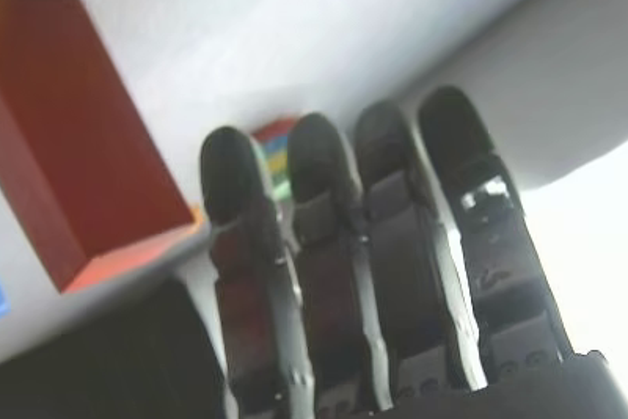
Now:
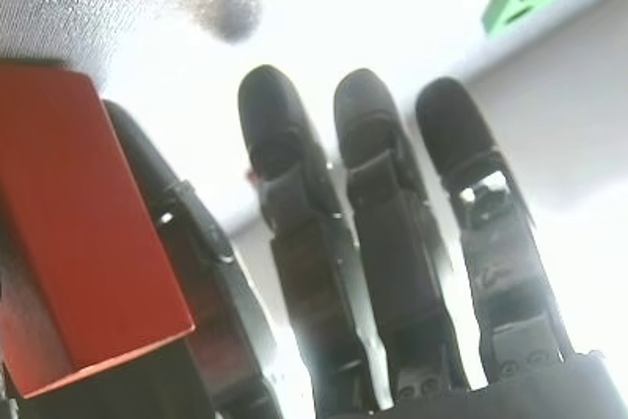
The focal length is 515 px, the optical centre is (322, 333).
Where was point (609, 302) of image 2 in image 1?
[607, 270]
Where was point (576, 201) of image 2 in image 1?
[569, 166]
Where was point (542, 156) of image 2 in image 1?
[534, 122]
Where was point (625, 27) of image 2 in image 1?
out of view
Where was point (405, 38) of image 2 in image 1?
out of view
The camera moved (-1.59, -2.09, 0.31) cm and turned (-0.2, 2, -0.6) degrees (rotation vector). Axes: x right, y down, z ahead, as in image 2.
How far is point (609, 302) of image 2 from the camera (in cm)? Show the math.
Same point in image 1: (607, 270)
Lens distortion: small
Corrected for the turn = (607, 270) rotated by (0.2, -2, 0.6) degrees = (585, 272)
Disparity in y = 272 − 302 = -30 px
Pixels from centre = 272 − 333 = -61 px
Depth = (focal length × move down − pixels from centre × move ahead) ÷ disparity = (515 × (-2.09) − (-61) × 0.31) ÷ (-30) = (-1076.35 − (-18.91)) ÷ (-30) = -1057.44 ÷ (-30) = 35.2 cm
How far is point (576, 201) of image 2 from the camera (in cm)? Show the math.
Same point in image 1: (569, 166)
Lens distortion: small
Corrected for the turn = (569, 166) rotated by (0.2, -2, 0.6) degrees = (549, 169)
Disparity in y = 169 − 201 = -32 px
Pixels from centre = 169 − 333 = -164 px
Depth = (focal length × move down − pixels from centre × move ahead) ÷ disparity = (515 × (-2.09) − (-164) × 0.31) ÷ (-32) = (-1076.35 − (-50.84)) ÷ (-32) = -1025.51 ÷ (-32) = 32.0 cm
